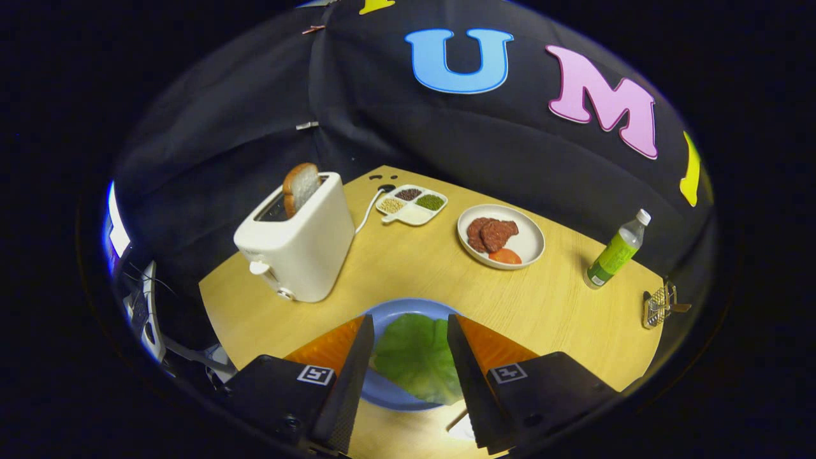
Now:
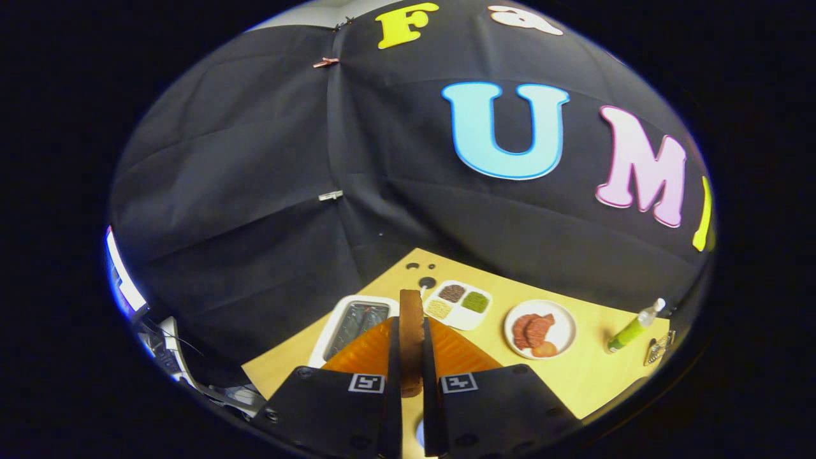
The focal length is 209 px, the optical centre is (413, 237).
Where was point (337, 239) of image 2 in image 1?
hidden
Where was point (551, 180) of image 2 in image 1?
[502, 96]
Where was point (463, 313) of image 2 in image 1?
[415, 209]
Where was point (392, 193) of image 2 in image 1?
[362, 119]
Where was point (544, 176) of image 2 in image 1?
[493, 91]
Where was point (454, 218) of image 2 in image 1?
[416, 134]
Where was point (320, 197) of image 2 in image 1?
[297, 127]
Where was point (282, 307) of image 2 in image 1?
hidden
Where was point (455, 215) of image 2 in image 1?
[416, 131]
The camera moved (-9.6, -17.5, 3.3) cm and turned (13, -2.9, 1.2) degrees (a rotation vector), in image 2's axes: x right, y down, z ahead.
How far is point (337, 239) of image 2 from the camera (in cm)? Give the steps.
In image 1: hidden, so can't triangulate
Depth by eye ≈ 91.4 cm
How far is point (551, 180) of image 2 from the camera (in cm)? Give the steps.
In image 1: (502, 96)
Lens distortion: too large to triangulate
Depth by eye ≈ 41.1 cm
